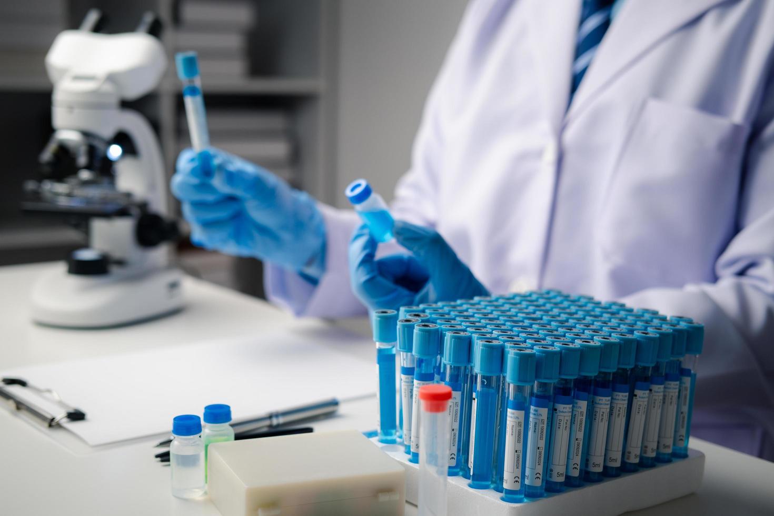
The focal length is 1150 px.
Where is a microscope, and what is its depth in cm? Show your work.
Pixel: (106, 181)
Endpoints: (99, 11), (108, 325)
Apparent span = √((108 - 99)² + (325 - 11)²) = 314 px
True span ≈ 32.8 cm
Depth = focal length · true span / apparent span = 1150 · 32.8 / 314 = 120.1 cm
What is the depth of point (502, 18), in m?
1.313
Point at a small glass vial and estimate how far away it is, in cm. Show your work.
Pixel: (187, 457)
Endpoints: (186, 415), (188, 497)
Apparent span = √((188 - 186)² + (497 - 415)²) = 82 px
True span ≈ 5.7 cm
Depth = focal length · true span / apparent span = 1150 · 5.7 / 82 = 79.9 cm
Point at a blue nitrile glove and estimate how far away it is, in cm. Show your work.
Pixel: (249, 212)
Endpoints: (176, 171), (324, 254)
Apparent span = √((324 - 176)² + (254 - 171)²) = 170 px
True span ≈ 16.7 cm
Depth = focal length · true span / apparent span = 1150 · 16.7 / 170 = 113.0 cm
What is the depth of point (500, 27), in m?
1.308
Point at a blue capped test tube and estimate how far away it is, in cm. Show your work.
Pixel: (539, 420)
Endpoints: (532, 497), (547, 346)
Apparent span = √((547 - 532)² + (497 - 346)²) = 152 px
True span ≈ 9.9 cm
Depth = focal length · true span / apparent span = 1150 · 9.9 / 152 = 74.9 cm
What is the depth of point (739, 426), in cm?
106.2
